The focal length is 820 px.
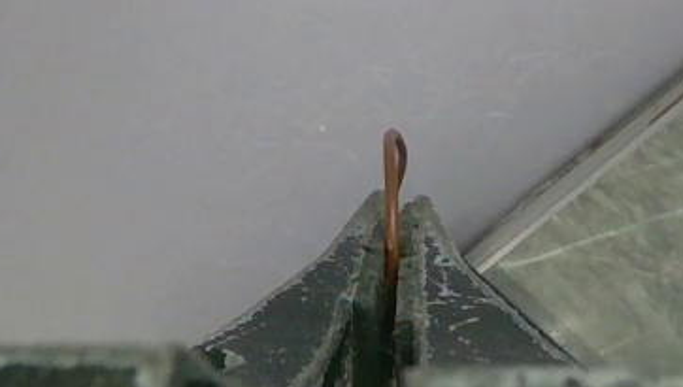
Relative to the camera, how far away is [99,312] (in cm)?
33.5

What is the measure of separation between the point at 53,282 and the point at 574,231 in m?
0.393

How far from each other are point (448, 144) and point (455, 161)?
0.027m

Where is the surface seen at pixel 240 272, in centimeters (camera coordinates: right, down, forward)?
(-4.5, 3.5, 38.8)

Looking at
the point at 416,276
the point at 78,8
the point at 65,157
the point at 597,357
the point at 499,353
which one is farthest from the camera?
the point at 597,357

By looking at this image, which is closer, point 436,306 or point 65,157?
point 436,306

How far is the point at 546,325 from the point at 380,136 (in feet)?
0.833

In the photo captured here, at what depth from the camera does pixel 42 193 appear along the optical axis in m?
0.259

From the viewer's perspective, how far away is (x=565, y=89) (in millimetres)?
489

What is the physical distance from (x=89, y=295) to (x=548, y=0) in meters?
0.238

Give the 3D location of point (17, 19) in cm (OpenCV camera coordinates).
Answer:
(-7.8, -4.2, 20.3)

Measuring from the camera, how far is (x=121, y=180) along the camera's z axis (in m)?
0.278

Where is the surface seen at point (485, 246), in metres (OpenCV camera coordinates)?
(0.107, 0.038, 0.596)

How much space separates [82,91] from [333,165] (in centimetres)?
14.8

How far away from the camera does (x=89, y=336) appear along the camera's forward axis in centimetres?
34.5

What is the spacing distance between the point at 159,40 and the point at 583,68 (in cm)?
32.2

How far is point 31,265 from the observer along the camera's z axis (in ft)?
0.929

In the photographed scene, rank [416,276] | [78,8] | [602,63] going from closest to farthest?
1. [416,276]
2. [78,8]
3. [602,63]

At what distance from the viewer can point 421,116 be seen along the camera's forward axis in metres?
0.385

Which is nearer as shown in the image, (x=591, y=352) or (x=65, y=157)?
(x=65, y=157)

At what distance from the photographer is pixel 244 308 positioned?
42.3cm

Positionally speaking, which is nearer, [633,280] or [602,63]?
[602,63]

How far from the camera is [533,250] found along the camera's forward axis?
1.917ft
